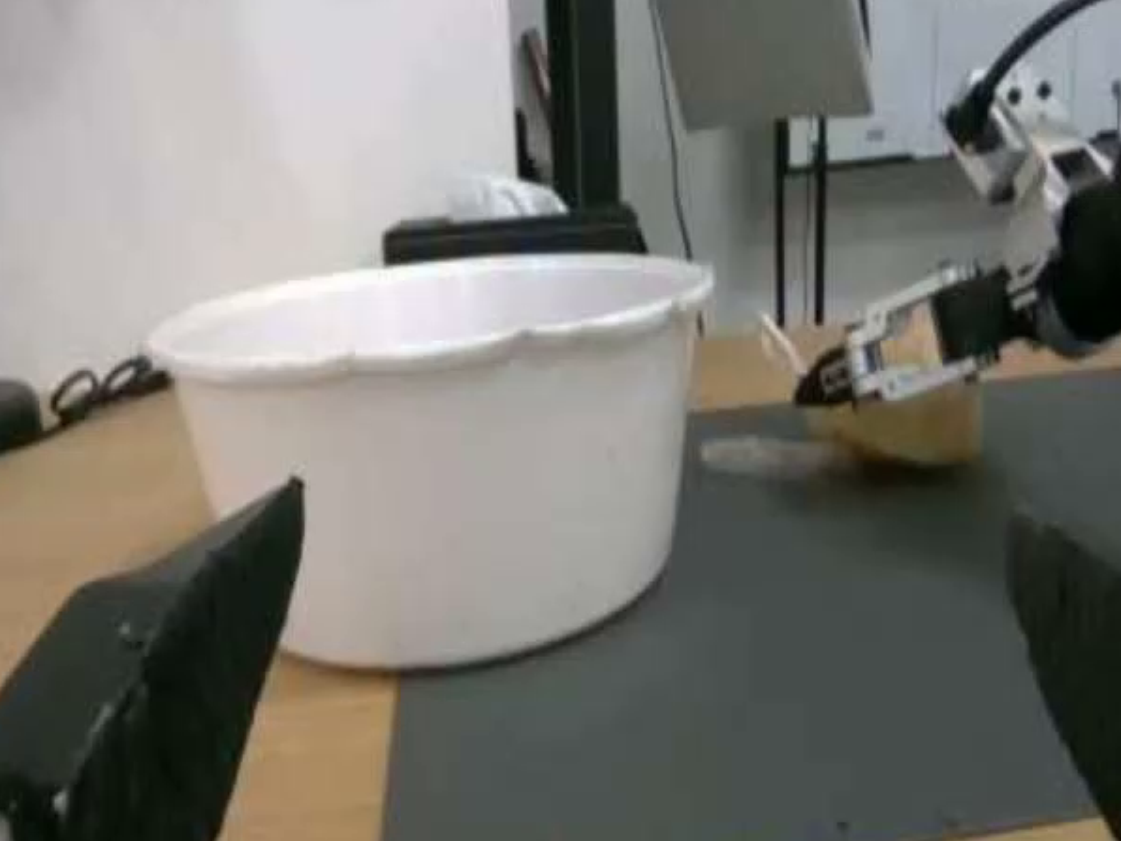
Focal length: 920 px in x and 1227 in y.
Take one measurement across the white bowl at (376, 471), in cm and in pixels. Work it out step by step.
Real span ≈ 17.7 cm
Edge pixels: (208, 490), (681, 437)
Span in pixels = √((681 − 208)² + (490 − 437)²) = 476 px
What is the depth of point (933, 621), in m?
0.342
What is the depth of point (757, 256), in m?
3.002
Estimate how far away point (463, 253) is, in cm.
70.6
